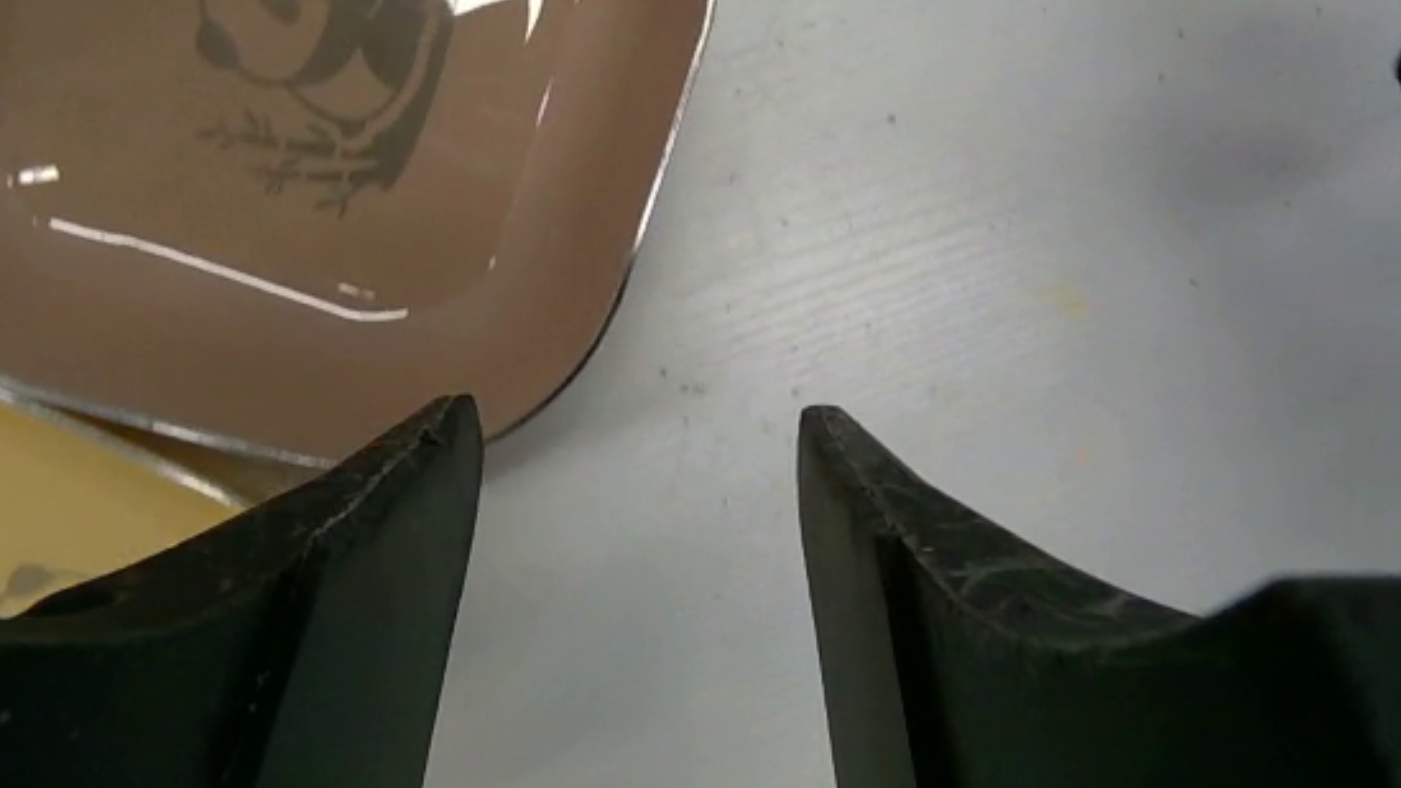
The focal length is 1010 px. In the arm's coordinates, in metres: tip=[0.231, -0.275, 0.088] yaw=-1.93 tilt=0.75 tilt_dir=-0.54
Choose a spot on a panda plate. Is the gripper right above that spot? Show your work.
Panda plate: pixel (294, 8)
Where the gripper would land: (591, 340)
Error right in the picture: about -0.059 m
Error up in the picture: about 0.070 m
Picture right, in the arm's axes = (cos(yaw), sin(yaw)) = (cos(-1.93), sin(-1.93)) = (-0.352, -0.936)
Picture up, in the arm's axes = (-sin(yaw), cos(yaw)) = (0.936, -0.352)
Move = error right * picture right + error up * picture up = -0.059 * (-0.352, -0.936) + 0.070 * (0.936, -0.352) = (0.086, 0.031) m
New position = tip + move = (0.231, -0.275) + (0.086, 0.031) = (0.317, -0.244) m
Length of the move = sqrt(0.086^2 + 0.031^2) = 0.091 m
Lined up (within 0.02 m)? 0.091 >= 0.02, so no
